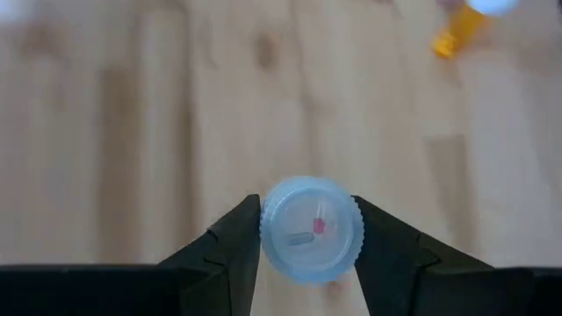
**Is distance camera to the surface at 311,114 smaller than 0.13 meters? Yes or no?**
No.

**Find which of the surface at 366,283 and the surface at 74,140 lies farther from the camera.**
The surface at 74,140.

**how far between the surface at 311,114 and the surface at 179,76
In m, please. No need to be exact.**
~0.12 meters.

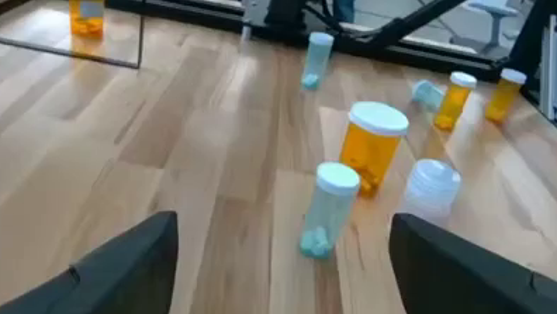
**Is distance camera to the surface at 535,148 smaller than 1 meter? Yes or no?**
Yes.

**Find which of the surface at 246,102 and the surface at 203,272 lies farther from the camera.**
The surface at 246,102.

**how far between the surface at 246,102 and the surface at 163,83
In m, please. No need to be exact.**
~0.09 meters.

